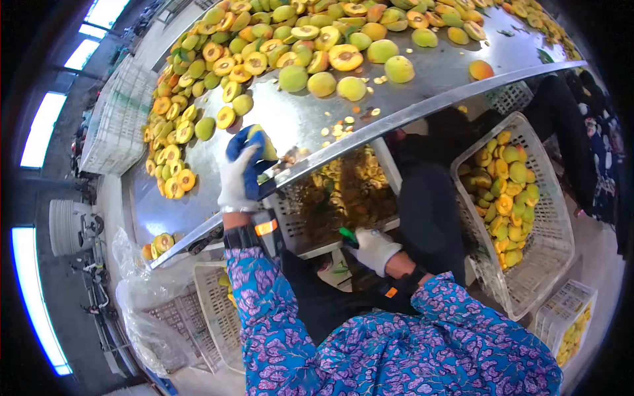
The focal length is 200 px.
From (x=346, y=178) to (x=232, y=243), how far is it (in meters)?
0.49

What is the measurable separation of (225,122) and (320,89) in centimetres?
23.9

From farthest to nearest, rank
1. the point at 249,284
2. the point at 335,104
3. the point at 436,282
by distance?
the point at 335,104 → the point at 436,282 → the point at 249,284

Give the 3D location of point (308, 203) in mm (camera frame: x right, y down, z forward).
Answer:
(-48, -22, 728)

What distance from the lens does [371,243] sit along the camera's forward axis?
0.37 meters

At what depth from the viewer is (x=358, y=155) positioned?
70.6cm

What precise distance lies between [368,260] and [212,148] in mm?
461

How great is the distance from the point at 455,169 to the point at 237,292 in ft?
1.67

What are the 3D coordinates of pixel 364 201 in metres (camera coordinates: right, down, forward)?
(0.138, -0.025, 0.642)

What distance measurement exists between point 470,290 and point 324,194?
2.880ft

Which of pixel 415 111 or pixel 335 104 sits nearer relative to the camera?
pixel 415 111

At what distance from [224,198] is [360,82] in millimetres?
319

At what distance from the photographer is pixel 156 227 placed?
1.843 feet

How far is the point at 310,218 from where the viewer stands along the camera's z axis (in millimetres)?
713

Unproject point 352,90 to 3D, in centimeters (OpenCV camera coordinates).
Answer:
(5.8, -22.4, 33.3)

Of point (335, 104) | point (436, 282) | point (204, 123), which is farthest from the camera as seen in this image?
point (204, 123)

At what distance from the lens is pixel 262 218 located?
0.28 meters

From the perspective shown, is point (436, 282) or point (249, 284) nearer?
point (249, 284)

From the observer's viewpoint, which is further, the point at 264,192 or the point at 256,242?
the point at 264,192

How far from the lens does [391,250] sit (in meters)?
0.35

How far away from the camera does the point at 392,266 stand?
332mm

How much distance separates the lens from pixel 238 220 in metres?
0.29

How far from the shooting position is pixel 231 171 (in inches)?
10.93
